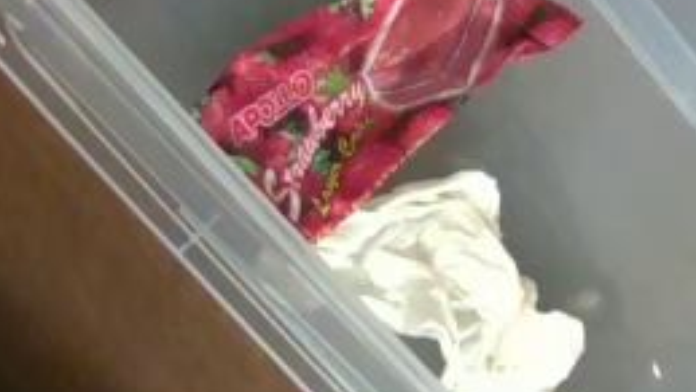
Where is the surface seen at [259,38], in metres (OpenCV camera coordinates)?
(-0.029, -0.051, 0.289)

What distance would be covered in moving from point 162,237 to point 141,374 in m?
0.04

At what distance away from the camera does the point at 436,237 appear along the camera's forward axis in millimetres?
271

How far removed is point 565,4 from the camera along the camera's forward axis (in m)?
0.33

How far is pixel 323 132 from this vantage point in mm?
274

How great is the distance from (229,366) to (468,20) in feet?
0.45

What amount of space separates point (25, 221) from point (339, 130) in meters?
0.10

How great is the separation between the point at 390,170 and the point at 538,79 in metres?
0.08

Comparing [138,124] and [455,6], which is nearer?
[138,124]

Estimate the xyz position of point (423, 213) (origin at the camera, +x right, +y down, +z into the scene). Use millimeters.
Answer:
(23, 6, 271)

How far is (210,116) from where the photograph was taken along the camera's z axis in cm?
26.4

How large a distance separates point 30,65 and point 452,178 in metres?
0.13

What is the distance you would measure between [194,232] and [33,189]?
49mm

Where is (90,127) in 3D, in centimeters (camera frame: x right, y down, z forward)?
(-7.8, -2.1, 26.6)

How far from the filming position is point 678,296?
1.067 feet

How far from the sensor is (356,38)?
283 millimetres

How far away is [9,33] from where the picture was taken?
0.26 meters

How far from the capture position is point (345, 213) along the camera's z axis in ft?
0.87

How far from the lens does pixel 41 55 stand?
26.3cm

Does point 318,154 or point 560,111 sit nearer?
point 318,154
